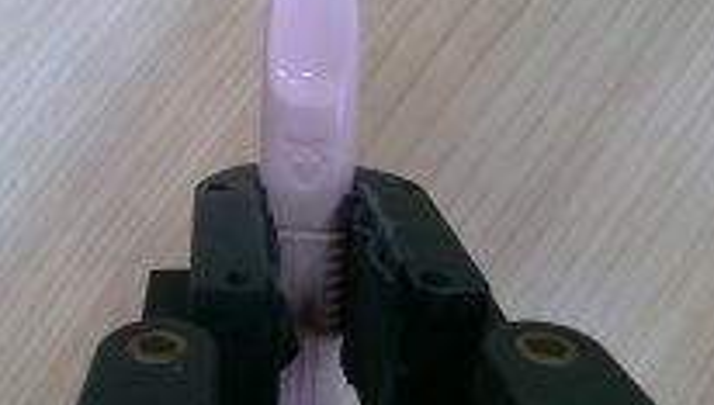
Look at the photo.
Q: Depth of point column 521, row 98 from the viewer? Roughly is fine.
A: The depth is 0.18 metres.
Q: Guess how far point column 50, row 289 is from the lens. Roughly is fine.
A: The depth is 0.15 metres.
Q: Give an estimate of the distance between point column 590, row 389 and point column 313, row 160. Roughly is fine.
A: Estimated: 0.04 metres.
Q: Work out how far point column 618, row 188 is from the camera's viewpoint. Roughly is fine.
A: That's 0.19 metres.
Q: depth of point column 313, row 160
Roughly is fine.
A: Somewhere near 0.10 metres.
Q: How far from the camera would you say point column 126, row 5 is? Roughly is fine.
A: Approximately 0.15 metres.
